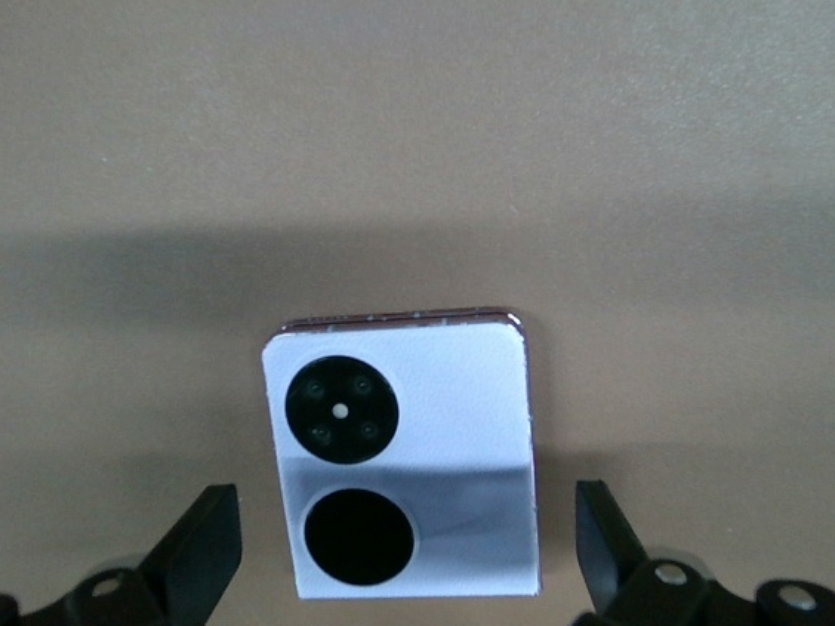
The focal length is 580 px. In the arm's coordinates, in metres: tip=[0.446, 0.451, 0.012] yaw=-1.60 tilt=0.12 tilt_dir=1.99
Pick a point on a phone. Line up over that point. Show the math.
Phone: pixel (401, 412)
Where the gripper would land: (408, 493)
Offset right in the image ≈ 0.000 m
Offset up in the image ≈ 0.027 m
Image right, in the arm's axes = (cos(yaw), sin(yaw)) = (cos(-1.60), sin(-1.60)) = (-0.029, -1.000)
Image up, in the arm's axes = (-sin(yaw), cos(yaw)) = (1.000, -0.029)
Move = offset right × image right + offset up × image up = 0.000 × (-0.029, -1.000) + 0.027 × (1.000, -0.029) = (0.027, -0.001) m
New position = tip + move = (0.446, 0.451) + (0.027, -0.001) = (0.473, 0.450) m
Length of the move = √(0.027² + (-0.001)²) = 0.027 m
Lined up to begin with (within 0.02 m)? 0.027 ≥ 0.02, so no
